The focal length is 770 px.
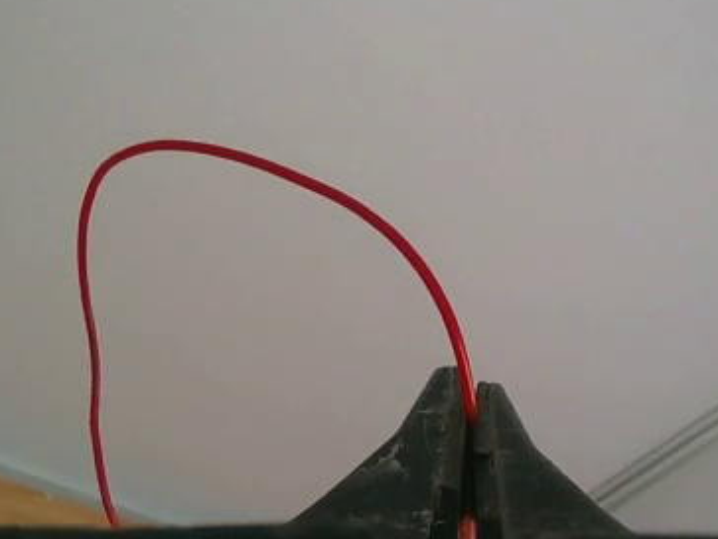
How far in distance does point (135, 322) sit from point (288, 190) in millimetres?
175

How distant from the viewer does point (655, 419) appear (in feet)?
3.433

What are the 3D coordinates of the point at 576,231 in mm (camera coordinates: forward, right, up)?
(749, 217, 37)

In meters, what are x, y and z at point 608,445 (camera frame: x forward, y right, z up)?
(1.050, 0.353, -0.249)

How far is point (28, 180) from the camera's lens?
0.569m

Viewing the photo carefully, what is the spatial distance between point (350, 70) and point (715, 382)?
74.7cm

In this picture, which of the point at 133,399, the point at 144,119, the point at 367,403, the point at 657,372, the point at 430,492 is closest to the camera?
the point at 430,492

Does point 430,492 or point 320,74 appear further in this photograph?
point 320,74

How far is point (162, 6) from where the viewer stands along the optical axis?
0.515 m

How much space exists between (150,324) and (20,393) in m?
0.124

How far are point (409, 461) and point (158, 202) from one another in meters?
0.535

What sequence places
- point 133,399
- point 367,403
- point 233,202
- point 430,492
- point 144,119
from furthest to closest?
point 367,403, point 133,399, point 233,202, point 144,119, point 430,492

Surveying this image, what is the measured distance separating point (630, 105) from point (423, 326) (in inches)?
11.52

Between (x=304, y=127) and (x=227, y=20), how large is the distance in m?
0.098

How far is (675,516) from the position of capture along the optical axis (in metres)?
1.049

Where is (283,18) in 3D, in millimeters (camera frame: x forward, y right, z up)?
(539, -50, 169)

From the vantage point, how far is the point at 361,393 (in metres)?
0.819

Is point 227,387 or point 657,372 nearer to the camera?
point 227,387

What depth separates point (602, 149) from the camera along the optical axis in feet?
2.265

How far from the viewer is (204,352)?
2.352ft

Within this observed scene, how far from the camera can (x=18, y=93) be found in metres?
0.529

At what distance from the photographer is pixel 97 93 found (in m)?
0.541
